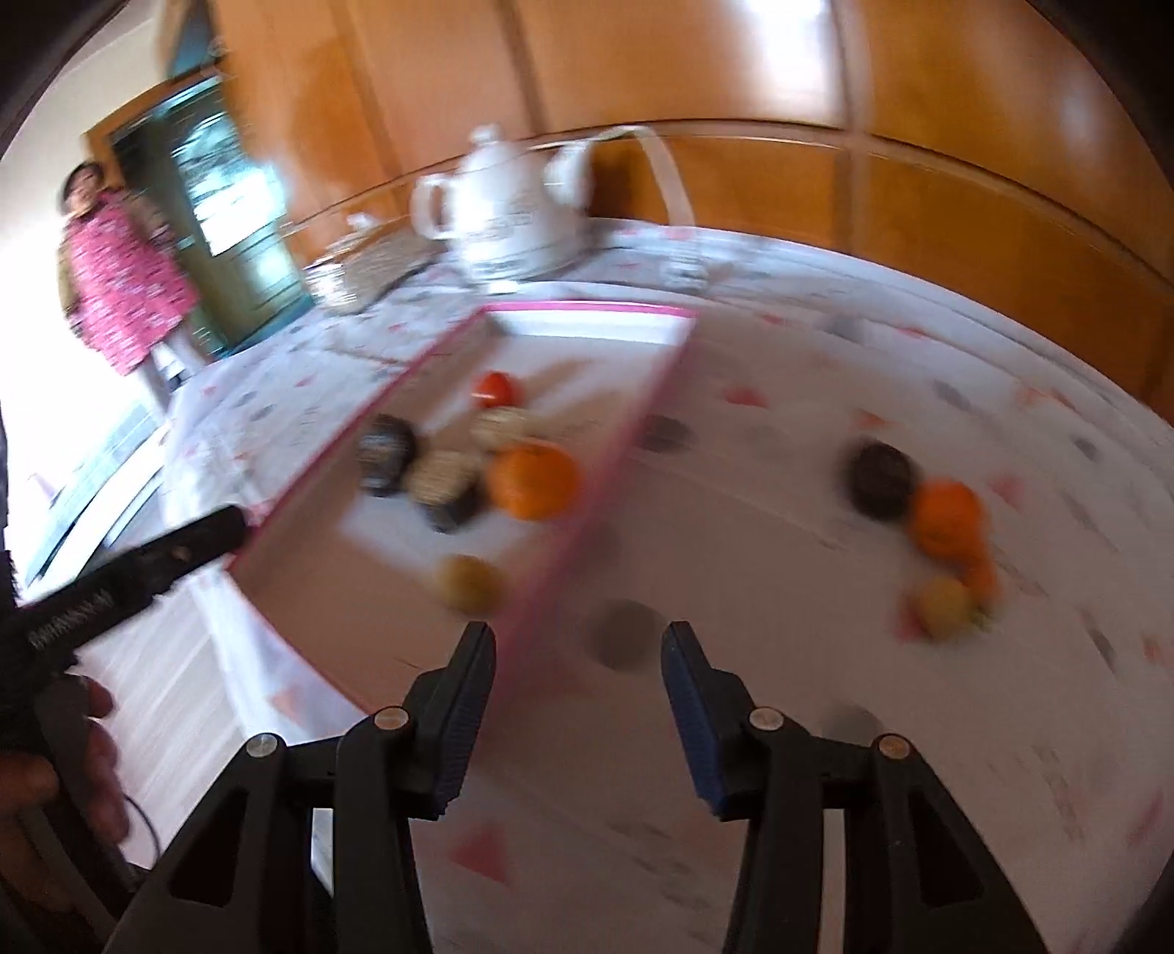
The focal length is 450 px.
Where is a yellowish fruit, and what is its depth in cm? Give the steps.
Location: (470, 584)
Endpoints: (435, 573), (502, 597)
Size in the image = sqrt((502 - 435)**2 + (597 - 573)**2) = 71 px
True size ~ 3.0 cm
Distance from the camera = focal length * true size / size in the image = 450 * 3.0 / 71 = 19.0 cm
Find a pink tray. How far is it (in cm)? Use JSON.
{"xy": [336, 568], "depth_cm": 22.6}
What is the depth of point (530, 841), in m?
0.128
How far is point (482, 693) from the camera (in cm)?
9.9
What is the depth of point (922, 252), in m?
0.277
